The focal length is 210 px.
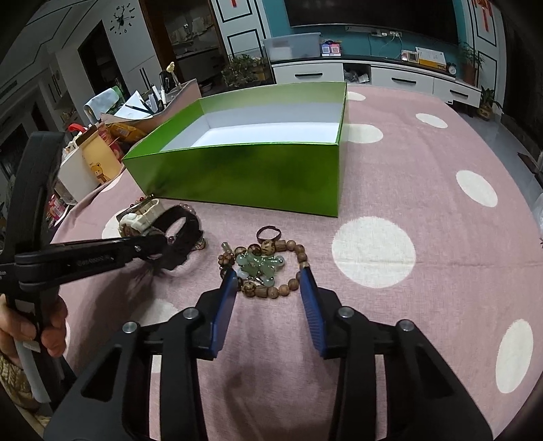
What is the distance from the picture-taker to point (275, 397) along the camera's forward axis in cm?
9.6

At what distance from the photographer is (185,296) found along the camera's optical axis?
15.9 cm

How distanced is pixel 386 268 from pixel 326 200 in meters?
0.07

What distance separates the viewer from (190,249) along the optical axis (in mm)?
160

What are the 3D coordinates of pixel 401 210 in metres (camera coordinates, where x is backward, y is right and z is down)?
(-0.169, 0.126, -0.010)

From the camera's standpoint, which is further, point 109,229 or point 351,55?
point 351,55

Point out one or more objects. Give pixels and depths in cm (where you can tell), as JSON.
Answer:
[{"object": "dark ring", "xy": [268, 232]}, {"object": "dark watch", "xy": [180, 234], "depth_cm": 15.3}, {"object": "open green box", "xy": [255, 176], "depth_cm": 17.5}]

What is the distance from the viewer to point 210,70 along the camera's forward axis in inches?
111.57

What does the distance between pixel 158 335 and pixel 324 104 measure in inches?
13.24

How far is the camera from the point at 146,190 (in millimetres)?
263

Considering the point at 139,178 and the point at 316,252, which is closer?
the point at 316,252

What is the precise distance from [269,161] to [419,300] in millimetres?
155

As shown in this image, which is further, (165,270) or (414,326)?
(165,270)

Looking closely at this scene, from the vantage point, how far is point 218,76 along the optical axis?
3.04m

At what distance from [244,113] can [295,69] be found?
5.000ft

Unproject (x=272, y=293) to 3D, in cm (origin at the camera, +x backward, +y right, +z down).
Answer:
(-14.2, 0.2, 5.2)

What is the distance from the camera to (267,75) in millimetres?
1615

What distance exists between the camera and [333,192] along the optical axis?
15.9 centimetres
